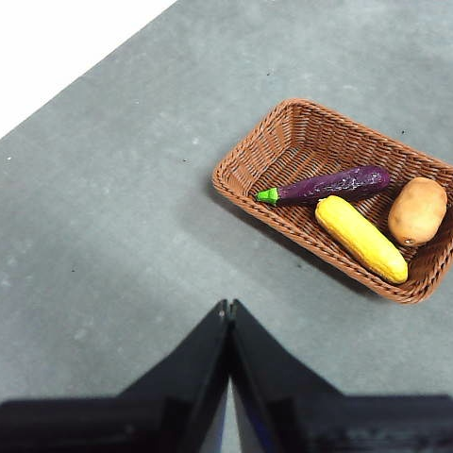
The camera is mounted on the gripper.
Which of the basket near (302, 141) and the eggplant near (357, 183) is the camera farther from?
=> the basket
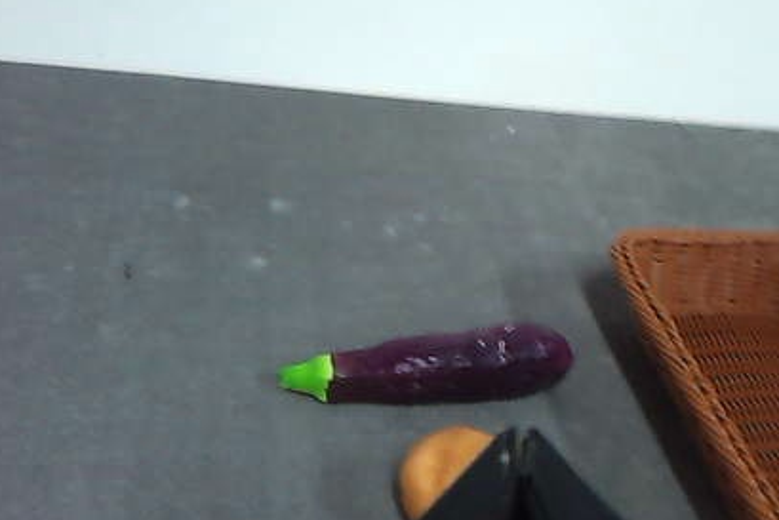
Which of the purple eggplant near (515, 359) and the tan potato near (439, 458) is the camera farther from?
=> the purple eggplant
